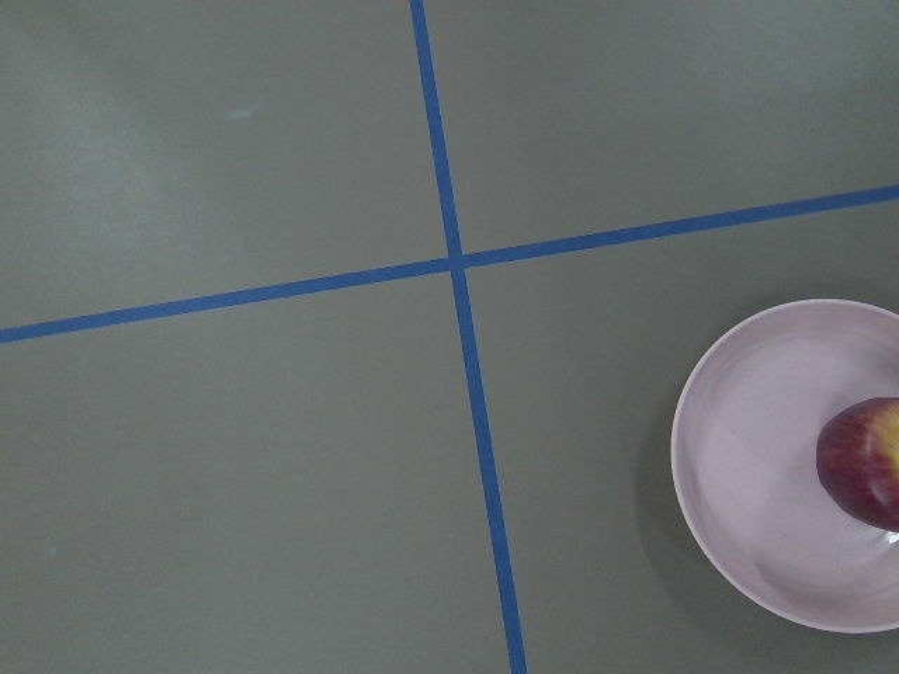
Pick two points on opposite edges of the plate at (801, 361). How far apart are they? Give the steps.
True size ~ 19.1 cm
Opposite edges: (785, 305), (785, 617)
Size in the image = 617 - 305 = 312 px
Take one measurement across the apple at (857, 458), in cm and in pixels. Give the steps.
True size ~ 6.7 cm
Opposite edges: (857, 403), (857, 518)
Size in the image = 518 - 403 = 115 px
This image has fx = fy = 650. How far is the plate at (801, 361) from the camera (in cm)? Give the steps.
Depth = focal length * true size / size in the image = 650 * 19.1 / 312 = 39.8 cm
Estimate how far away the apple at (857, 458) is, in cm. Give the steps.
Depth = focal length * true size / size in the image = 650 * 6.7 / 115 = 37.9 cm
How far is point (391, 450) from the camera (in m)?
0.446
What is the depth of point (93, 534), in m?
0.452
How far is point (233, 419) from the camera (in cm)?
45.7
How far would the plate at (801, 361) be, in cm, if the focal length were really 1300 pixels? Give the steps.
Depth = focal length * true size / size in the image = 1300 * 19.1 / 312 = 79.6 cm
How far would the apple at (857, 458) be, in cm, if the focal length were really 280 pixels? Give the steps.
Depth = focal length * true size / size in the image = 280 * 6.7 / 115 = 16.3 cm
